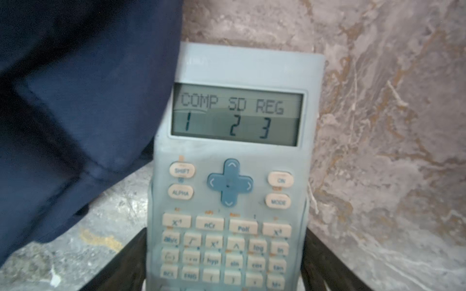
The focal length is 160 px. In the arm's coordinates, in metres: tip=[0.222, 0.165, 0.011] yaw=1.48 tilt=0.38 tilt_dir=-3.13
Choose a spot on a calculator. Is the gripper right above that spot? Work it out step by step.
Calculator: at (228, 203)
Where the gripper would land: (219, 235)
Error right in the image: about 0.005 m
Error up in the image: about 0.026 m
Image right, in the arm's axes = (cos(yaw), sin(yaw)) = (cos(1.48), sin(1.48)) = (0.091, 0.996)
Image up, in the arm's axes = (-sin(yaw), cos(yaw)) = (-0.996, 0.091)
Move = error right * image right + error up * image up = 0.005 * (0.091, 0.996) + 0.026 * (-0.996, 0.091) = (-0.025, 0.007) m
New position = tip + move = (0.222, 0.165) + (-0.025, 0.007) = (0.197, 0.172) m
Distance to move = sqrt((-0.025)^2 + 0.007^2) = 0.026 m
Lined up (within 0.02 m)? 0.026 >= 0.02, so no
